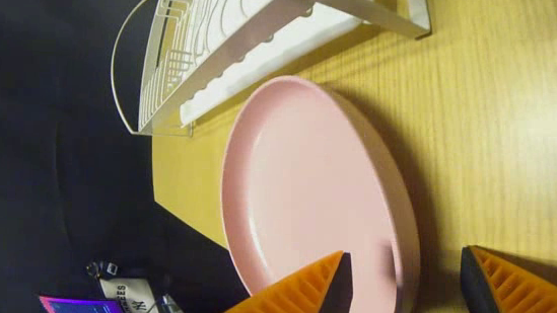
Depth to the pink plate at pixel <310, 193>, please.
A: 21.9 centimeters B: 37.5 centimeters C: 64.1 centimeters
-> A
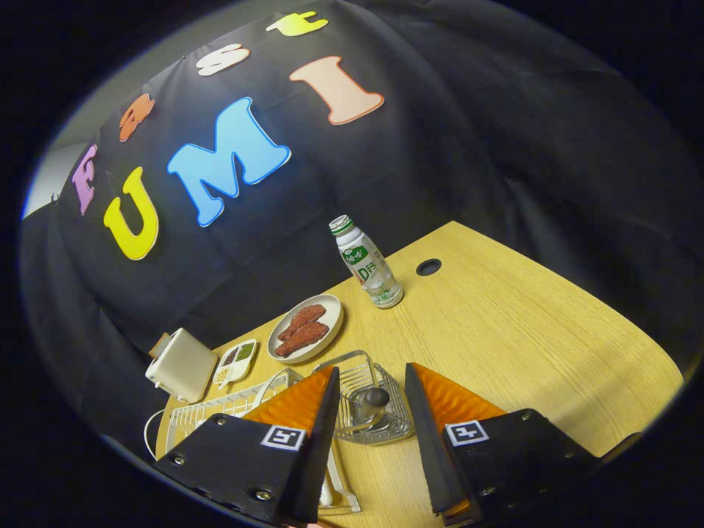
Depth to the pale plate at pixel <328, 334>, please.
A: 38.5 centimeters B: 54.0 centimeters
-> A
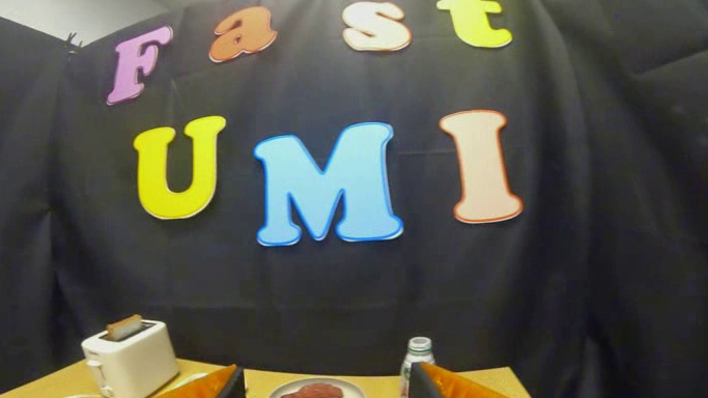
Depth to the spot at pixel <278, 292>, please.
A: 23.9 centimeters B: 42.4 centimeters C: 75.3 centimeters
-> C
